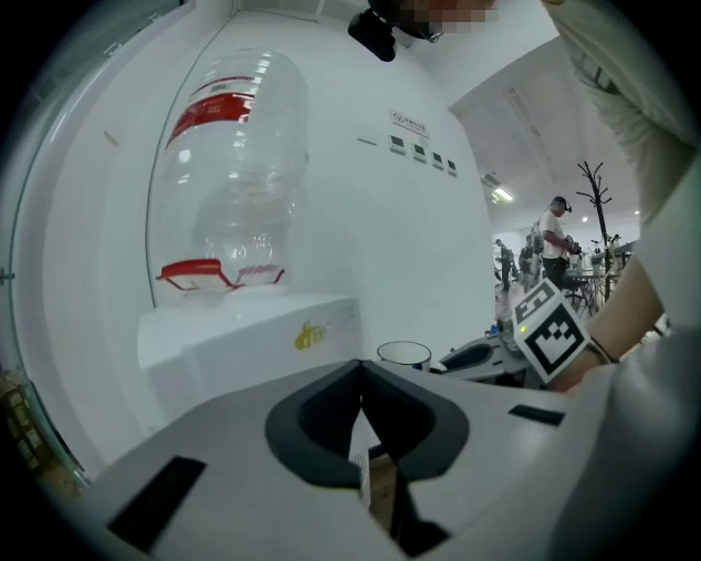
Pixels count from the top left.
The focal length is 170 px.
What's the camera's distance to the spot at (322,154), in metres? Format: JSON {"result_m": 0.496}
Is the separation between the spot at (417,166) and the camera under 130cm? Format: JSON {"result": true}
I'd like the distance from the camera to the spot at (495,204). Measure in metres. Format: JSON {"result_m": 3.698}
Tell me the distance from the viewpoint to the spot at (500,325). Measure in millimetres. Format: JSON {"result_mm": 174}
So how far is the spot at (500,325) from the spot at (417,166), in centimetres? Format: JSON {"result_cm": 78.5}
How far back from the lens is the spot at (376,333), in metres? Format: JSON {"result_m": 0.557}
